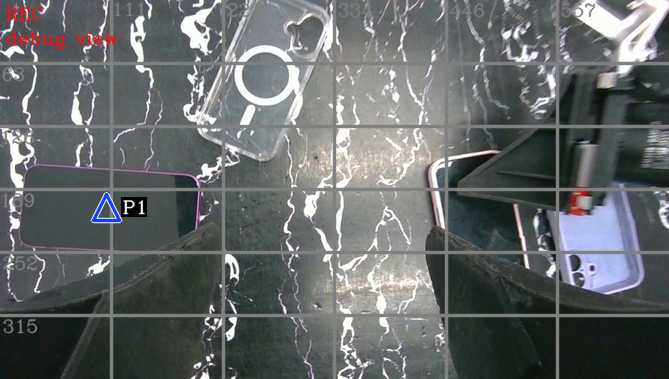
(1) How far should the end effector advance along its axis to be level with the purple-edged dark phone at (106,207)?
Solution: 0.099 meters
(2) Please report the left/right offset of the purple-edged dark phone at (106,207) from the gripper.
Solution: left by 0.193 meters
